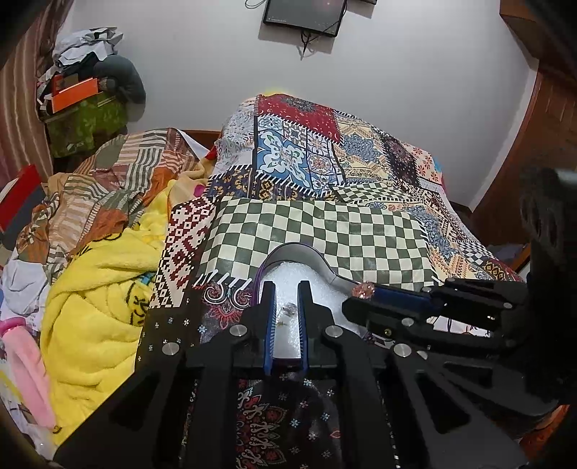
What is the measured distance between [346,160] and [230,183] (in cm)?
29.5

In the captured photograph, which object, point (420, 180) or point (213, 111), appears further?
point (213, 111)

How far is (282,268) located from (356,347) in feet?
0.383

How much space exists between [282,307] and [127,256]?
0.204m

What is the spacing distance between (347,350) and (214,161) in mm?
494

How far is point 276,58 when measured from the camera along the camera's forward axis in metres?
0.949

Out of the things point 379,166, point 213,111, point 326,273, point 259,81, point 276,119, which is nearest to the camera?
point 326,273

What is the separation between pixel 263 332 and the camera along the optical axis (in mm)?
78

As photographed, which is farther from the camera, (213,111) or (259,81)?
(213,111)

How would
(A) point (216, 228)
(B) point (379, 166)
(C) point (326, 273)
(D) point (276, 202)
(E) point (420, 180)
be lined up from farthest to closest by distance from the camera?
(E) point (420, 180), (B) point (379, 166), (D) point (276, 202), (A) point (216, 228), (C) point (326, 273)

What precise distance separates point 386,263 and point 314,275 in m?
0.093

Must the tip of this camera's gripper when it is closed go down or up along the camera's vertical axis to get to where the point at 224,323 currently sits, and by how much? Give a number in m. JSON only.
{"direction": "down", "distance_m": 0.034}

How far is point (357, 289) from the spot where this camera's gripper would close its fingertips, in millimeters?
51

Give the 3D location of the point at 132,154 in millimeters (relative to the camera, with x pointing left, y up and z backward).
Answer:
(547, 270, -599)

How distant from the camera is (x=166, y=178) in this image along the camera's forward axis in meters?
0.597

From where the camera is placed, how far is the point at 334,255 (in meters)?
0.229

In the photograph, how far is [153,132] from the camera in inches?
25.48

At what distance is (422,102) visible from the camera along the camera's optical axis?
110.6 cm

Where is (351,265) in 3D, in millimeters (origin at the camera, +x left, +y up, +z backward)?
(-65, -35, -225)

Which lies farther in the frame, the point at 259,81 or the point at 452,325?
the point at 259,81

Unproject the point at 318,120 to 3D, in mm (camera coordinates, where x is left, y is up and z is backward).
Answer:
(-79, 304, -545)

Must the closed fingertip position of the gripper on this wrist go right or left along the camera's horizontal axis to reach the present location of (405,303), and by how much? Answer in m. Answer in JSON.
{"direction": "right", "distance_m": 0.076}

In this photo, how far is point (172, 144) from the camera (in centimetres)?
65.8

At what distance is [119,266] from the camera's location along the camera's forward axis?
0.203 metres

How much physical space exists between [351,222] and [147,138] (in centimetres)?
77.9

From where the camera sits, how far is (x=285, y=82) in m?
1.062

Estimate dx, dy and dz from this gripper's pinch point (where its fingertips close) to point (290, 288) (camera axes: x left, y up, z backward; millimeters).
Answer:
(-1, -10, -41)
